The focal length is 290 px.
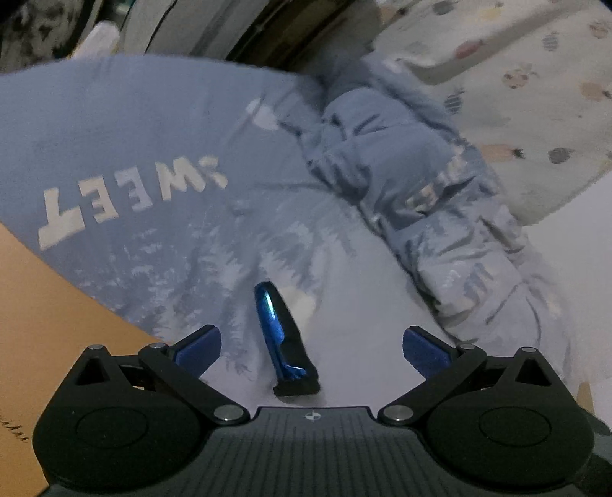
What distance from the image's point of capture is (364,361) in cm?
42.7

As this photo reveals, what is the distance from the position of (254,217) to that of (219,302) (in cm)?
14.5

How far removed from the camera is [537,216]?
899 mm

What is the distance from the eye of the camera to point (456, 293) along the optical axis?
59.3 centimetres

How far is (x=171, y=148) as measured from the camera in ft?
1.131

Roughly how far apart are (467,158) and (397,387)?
2.648 ft

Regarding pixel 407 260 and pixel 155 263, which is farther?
pixel 407 260

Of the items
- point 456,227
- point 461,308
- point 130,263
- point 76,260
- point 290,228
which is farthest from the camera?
point 456,227

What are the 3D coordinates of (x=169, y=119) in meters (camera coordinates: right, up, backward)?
(-0.231, 0.225, -0.361)

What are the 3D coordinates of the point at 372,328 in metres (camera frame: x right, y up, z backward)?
(0.095, -0.114, -0.477)

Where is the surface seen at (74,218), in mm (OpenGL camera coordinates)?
(-256, 46, -217)

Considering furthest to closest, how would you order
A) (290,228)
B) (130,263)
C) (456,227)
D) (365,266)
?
(456,227), (365,266), (290,228), (130,263)

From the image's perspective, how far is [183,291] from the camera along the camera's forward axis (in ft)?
0.930

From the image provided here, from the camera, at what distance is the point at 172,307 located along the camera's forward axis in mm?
267

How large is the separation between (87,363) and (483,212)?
1.054 meters

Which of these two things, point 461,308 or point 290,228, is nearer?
point 290,228

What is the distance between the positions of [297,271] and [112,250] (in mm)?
254

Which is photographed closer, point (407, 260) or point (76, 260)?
point (76, 260)

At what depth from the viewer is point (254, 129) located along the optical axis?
1.621 feet

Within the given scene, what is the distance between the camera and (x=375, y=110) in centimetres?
62.9

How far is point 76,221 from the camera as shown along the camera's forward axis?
21.8cm

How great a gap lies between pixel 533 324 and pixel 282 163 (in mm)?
866

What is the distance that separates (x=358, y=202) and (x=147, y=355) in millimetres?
564
